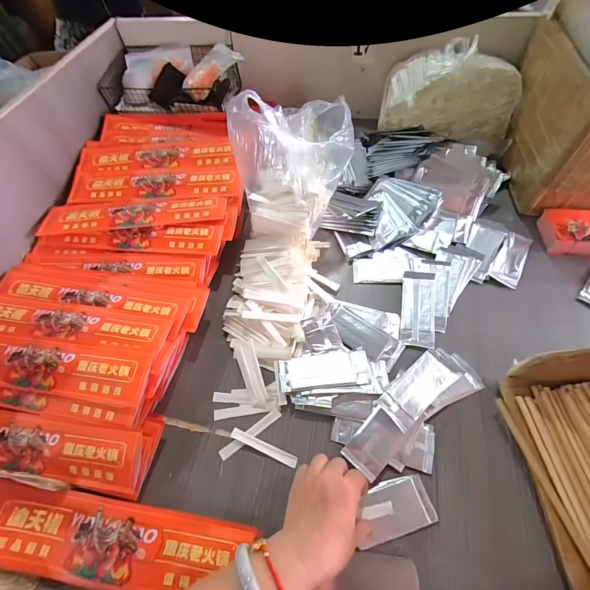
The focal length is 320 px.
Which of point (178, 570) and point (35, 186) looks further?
point (35, 186)

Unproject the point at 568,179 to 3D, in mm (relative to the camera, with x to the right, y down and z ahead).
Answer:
(445, -188, 519)

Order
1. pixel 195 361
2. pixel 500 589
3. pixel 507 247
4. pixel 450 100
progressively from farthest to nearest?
pixel 450 100 > pixel 507 247 > pixel 195 361 > pixel 500 589

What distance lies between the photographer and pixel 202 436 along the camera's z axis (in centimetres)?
42.5

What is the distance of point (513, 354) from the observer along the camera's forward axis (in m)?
0.46

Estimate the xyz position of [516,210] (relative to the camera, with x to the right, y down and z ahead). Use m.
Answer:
(0.421, -0.160, 0.607)

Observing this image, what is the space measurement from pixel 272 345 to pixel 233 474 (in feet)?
0.57

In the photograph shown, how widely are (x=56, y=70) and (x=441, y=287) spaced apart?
0.78m

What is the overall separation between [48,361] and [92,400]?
0.09m

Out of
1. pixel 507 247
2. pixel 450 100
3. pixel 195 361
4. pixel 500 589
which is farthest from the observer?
pixel 450 100

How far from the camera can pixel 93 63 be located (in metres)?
0.65

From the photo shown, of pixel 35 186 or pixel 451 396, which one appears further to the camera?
pixel 35 186

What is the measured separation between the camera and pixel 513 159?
2.063 feet

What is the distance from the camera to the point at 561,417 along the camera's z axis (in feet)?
1.27

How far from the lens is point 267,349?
474 millimetres

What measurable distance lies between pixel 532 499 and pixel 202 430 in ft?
1.34

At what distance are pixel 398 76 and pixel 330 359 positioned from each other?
598mm

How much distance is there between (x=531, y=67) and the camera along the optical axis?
587 mm

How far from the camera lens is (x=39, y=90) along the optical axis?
555 millimetres

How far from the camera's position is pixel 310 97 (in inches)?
29.38

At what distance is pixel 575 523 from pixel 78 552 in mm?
541

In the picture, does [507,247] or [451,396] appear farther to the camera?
[507,247]

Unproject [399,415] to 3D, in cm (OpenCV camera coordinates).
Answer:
(13.2, 15.2, 40.3)
